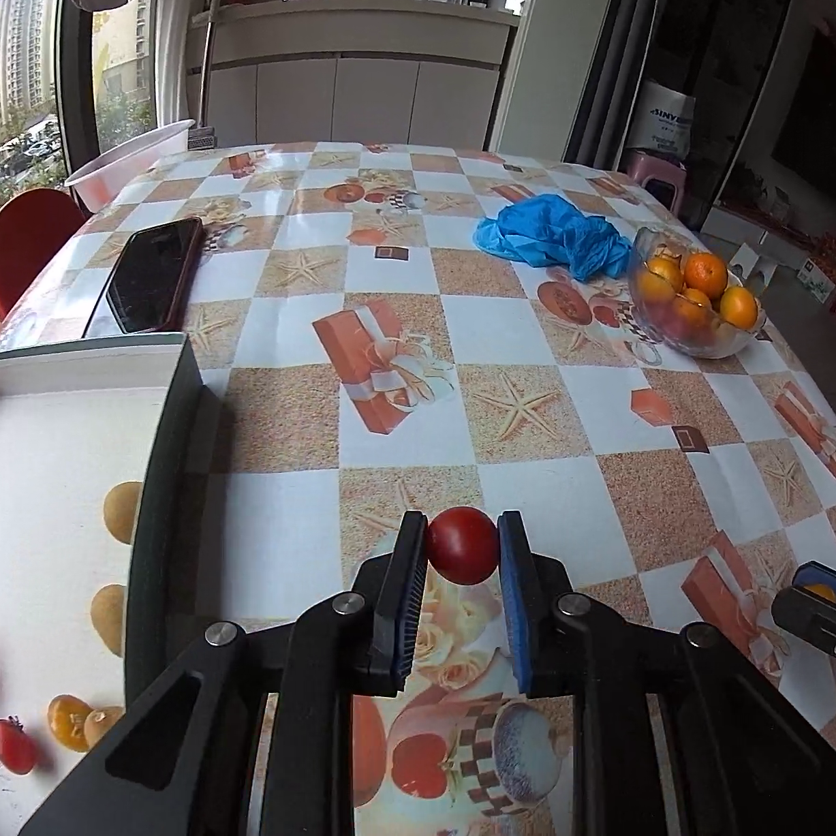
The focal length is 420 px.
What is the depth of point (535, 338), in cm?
26.5
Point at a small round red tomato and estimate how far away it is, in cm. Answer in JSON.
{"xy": [464, 545], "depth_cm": 11.1}
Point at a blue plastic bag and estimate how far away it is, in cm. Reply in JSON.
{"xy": [544, 231], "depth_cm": 31.4}
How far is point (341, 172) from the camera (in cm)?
40.4
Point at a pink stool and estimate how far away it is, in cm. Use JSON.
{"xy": [664, 179], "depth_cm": 139.3}
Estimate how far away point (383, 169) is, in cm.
42.3
